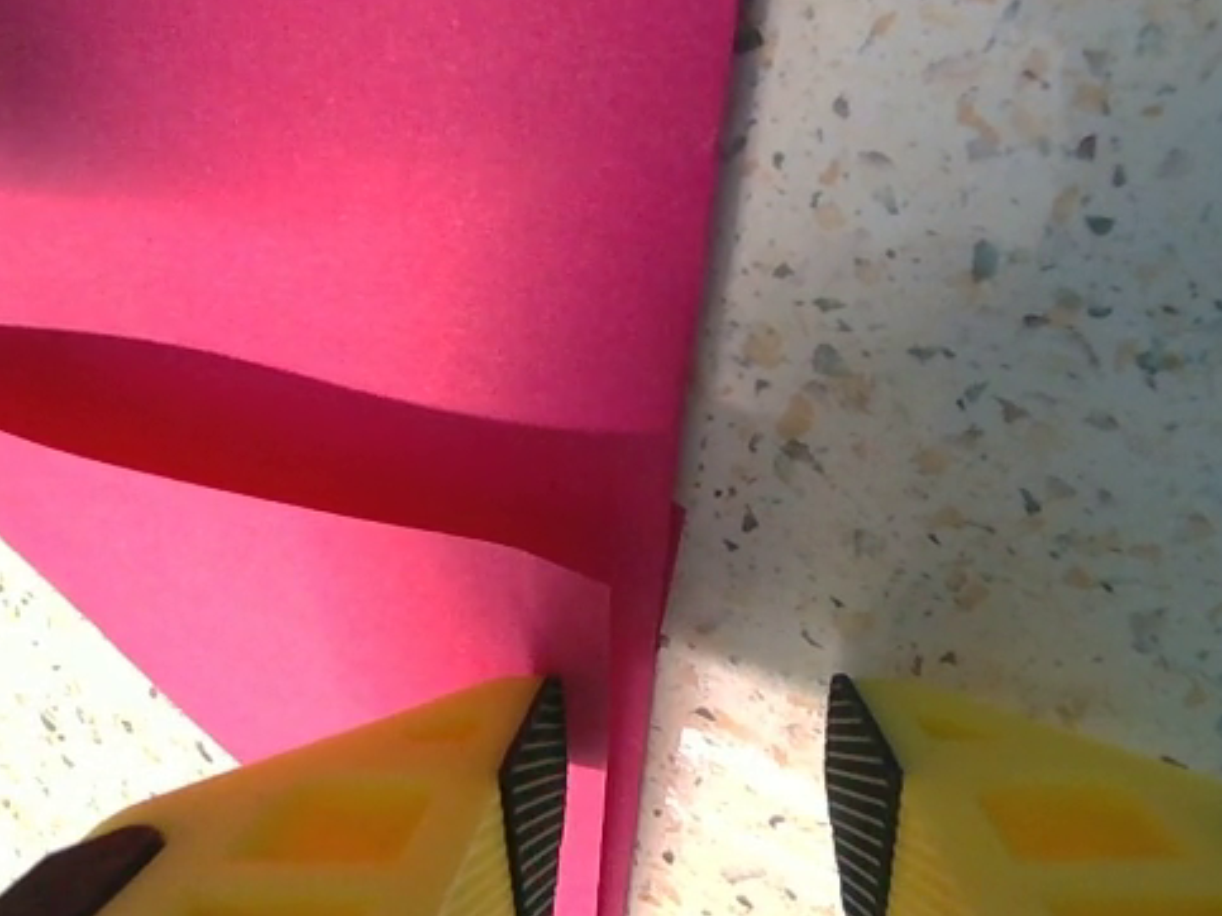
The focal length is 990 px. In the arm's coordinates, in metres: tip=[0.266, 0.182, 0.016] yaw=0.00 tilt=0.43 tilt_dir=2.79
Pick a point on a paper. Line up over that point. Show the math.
Paper: at (299, 69)
Spot straight below the gripper: (733, 669)
Error right in the image ≈ -0.041 m
Error up in the image ≈ 0.060 m
Image right, in the arm's axes = (cos(yaw), sin(yaw)) = (cos(0.00), sin(0.00)) = (1.000, 0.000)
Image up, in the arm's axes = (-sin(yaw), cos(yaw)) = (0.000, 1.000)
Move = error right · image right + error up · image up = -0.041 · (1.000, 0.000) + 0.060 · (0.000, 1.000) = (-0.041, 0.060) m
Target = tip + move = (0.266, 0.182) + (-0.041, 0.060) = (0.225, 0.242) m
Distance to move = √((-0.041)² + 0.060²) = 0.073 m
Lined up before moving (within 0.02 m)? 0.073 ≥ 0.02, so no
